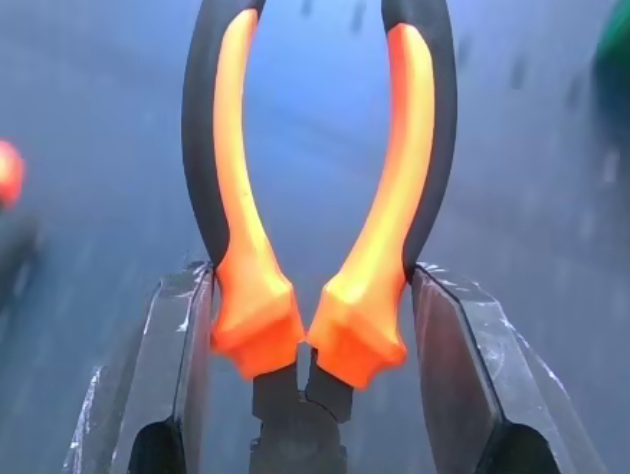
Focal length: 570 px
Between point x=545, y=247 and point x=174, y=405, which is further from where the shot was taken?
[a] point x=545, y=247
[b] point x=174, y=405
[a] point x=545, y=247
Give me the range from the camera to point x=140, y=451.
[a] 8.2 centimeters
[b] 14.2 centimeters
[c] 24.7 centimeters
[a] 8.2 centimeters
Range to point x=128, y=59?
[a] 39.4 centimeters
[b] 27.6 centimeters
[b] 27.6 centimeters
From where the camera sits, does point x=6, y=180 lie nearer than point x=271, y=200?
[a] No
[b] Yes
[b] Yes
